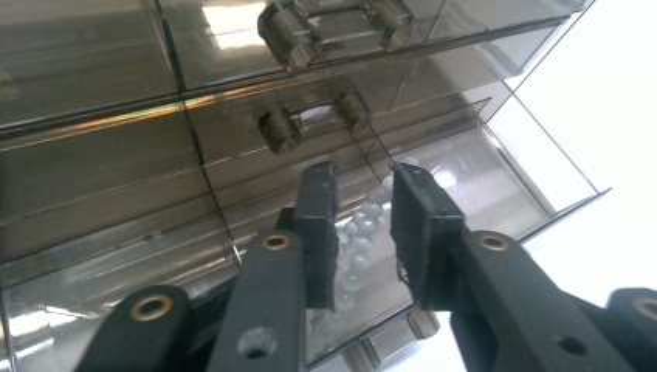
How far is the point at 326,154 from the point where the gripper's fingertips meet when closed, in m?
0.058

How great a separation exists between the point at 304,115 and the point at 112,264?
95mm

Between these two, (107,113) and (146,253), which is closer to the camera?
(107,113)

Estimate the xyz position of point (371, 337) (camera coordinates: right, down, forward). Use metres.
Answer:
(0.014, 0.049, 0.109)

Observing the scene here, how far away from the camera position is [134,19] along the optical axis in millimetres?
61

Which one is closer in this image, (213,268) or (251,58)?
(251,58)

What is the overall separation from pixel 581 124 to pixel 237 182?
21.4cm

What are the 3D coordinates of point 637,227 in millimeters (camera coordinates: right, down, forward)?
(166, 22, 180)

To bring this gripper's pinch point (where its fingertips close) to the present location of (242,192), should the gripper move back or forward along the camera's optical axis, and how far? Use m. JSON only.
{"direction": "forward", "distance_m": 0.038}

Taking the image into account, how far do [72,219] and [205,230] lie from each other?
5.0 centimetres

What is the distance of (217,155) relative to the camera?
106mm

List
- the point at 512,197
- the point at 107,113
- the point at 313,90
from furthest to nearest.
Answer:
the point at 512,197 → the point at 313,90 → the point at 107,113

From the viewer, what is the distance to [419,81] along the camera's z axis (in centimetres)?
12.3

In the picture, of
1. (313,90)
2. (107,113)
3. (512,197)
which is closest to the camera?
(107,113)

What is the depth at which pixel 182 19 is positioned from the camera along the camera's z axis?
0.213ft

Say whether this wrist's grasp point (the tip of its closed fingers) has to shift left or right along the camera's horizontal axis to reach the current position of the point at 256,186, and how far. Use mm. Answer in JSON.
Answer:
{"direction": "left", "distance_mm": 43}

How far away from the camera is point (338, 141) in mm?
168

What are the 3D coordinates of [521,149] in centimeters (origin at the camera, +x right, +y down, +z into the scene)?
(11.1, -2.1, 19.2)

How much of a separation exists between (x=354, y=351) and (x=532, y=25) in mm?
134

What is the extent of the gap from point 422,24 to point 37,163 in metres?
0.105

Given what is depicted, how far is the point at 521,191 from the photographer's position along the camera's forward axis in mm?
178

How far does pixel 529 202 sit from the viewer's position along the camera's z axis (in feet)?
0.575

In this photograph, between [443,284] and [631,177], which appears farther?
[631,177]

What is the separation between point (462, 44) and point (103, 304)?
158 mm

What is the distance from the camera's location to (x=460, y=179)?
0.575ft

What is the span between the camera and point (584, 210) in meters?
0.179

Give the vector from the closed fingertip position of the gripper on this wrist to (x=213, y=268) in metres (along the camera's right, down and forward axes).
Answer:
(-0.056, 0.031, 0.023)
